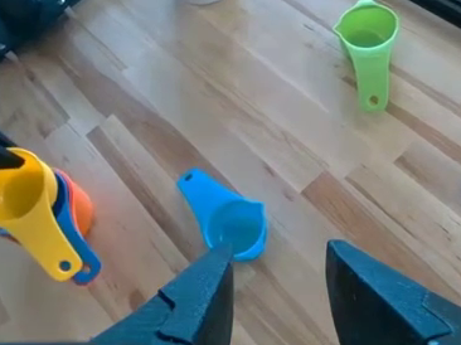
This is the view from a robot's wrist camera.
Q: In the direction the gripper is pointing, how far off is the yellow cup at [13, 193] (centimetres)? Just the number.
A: 27.1
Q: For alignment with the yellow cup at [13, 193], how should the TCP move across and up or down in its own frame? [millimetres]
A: 238 left, 88 down
